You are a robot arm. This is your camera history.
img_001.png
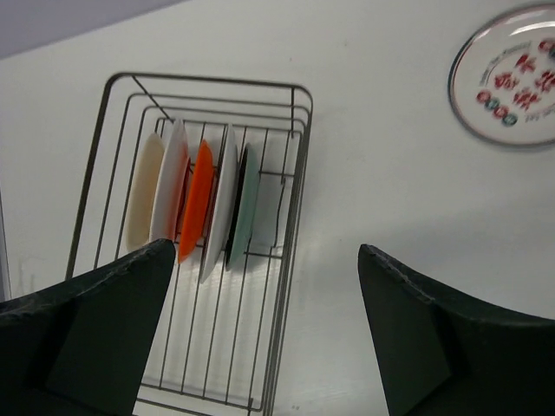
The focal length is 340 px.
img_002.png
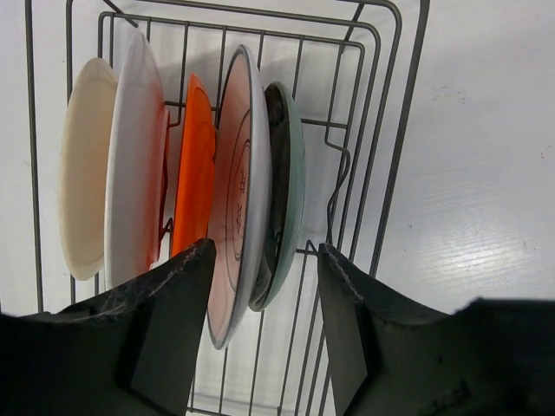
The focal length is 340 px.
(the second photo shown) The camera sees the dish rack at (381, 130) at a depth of twenty-eight centimetres.
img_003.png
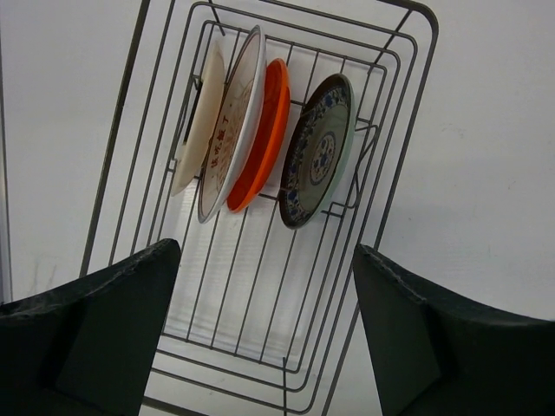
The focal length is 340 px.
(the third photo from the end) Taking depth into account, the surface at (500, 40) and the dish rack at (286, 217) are thirty-seven centimetres apart.
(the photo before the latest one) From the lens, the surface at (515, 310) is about three centimetres away.
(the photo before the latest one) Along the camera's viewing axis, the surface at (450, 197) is twenty-nine centimetres out.
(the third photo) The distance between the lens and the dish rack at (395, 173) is forty centimetres.
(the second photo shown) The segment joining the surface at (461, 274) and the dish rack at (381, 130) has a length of fifteen centimetres.
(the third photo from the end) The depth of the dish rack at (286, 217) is forty-six centimetres.
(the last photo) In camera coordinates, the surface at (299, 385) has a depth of forty-two centimetres.
